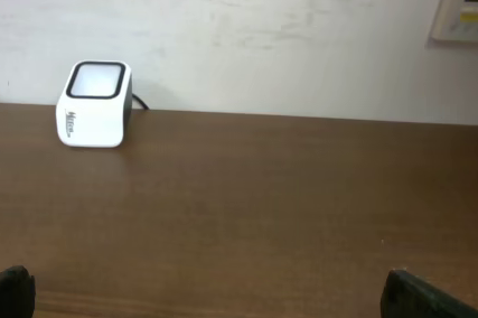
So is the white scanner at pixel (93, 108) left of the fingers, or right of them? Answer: Left, I think.
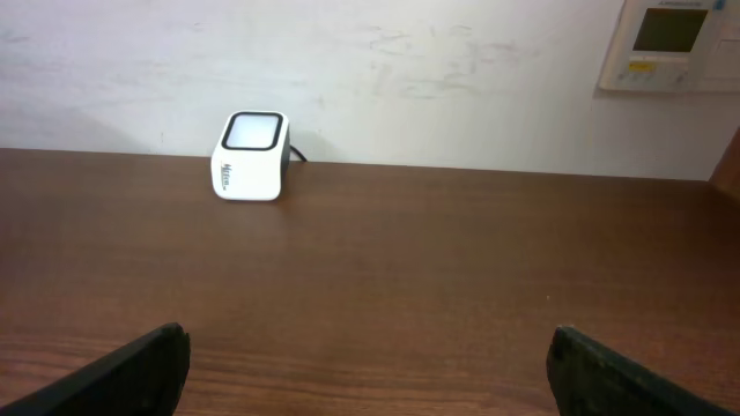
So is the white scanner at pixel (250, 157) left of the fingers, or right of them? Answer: Left, I think.
